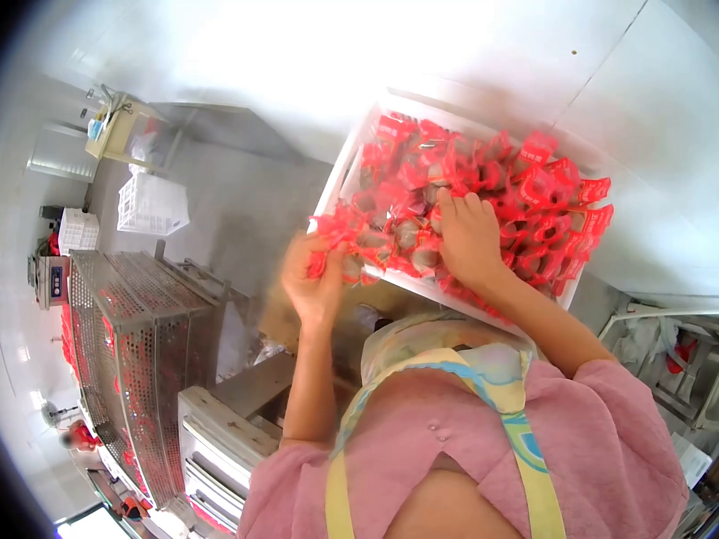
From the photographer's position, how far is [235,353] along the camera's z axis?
1.482 meters

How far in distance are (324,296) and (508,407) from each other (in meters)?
0.220

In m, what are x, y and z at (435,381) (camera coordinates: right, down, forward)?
(0.073, 0.112, 0.251)

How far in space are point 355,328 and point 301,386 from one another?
2.938ft

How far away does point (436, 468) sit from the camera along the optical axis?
0.158 metres

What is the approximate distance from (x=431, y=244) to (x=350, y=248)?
0.147m

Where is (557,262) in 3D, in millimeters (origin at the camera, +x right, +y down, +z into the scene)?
(302, -9, 346)

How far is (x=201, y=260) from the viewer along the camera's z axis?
1602 millimetres

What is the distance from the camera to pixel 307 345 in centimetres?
32.3

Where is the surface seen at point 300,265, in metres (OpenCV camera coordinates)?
(-0.066, -0.005, 0.301)

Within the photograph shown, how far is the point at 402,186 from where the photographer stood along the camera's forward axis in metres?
0.486

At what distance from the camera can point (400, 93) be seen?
44.7 centimetres

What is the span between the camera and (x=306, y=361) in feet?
1.061

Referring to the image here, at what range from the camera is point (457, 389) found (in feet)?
0.770

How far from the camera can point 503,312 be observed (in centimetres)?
29.4

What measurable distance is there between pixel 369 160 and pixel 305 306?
35.0 centimetres

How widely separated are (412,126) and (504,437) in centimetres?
51.9

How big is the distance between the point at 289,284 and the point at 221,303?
0.876m
